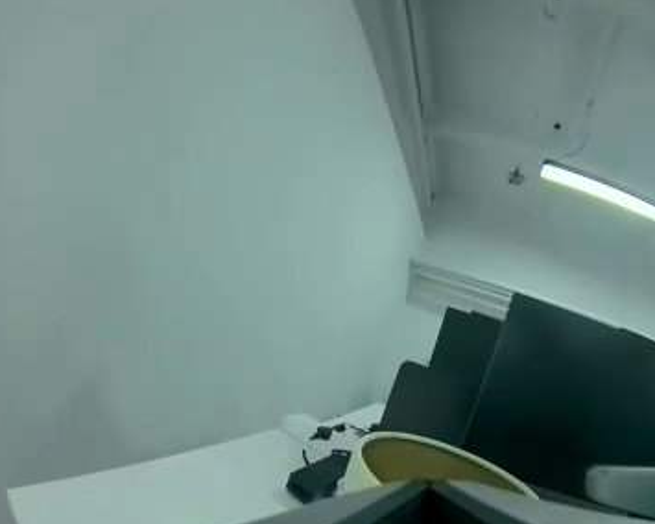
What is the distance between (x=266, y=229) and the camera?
1.310 metres

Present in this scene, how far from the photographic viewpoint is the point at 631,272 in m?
2.022

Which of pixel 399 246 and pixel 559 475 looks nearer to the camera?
pixel 559 475

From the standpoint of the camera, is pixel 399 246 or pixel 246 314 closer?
pixel 246 314

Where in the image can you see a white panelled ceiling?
[569, 34]

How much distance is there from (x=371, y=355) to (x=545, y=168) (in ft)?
7.601

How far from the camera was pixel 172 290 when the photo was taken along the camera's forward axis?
0.976 m

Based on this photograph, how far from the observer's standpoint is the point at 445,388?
0.485m

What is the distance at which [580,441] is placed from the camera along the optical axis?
0.238 metres

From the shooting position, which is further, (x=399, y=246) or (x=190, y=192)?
(x=399, y=246)

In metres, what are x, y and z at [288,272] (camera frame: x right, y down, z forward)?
(-0.195, 0.049, 1.477)

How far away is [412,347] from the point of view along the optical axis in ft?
9.618

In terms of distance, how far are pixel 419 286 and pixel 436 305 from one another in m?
0.313

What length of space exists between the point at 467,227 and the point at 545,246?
0.978 meters

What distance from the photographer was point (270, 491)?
0.335 meters

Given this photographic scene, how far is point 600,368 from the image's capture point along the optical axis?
27.4 centimetres

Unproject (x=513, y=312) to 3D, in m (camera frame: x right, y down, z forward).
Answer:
(0.303, 0.072, 0.384)

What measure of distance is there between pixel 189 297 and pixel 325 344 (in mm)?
1059

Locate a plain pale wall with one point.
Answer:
(106, 200)
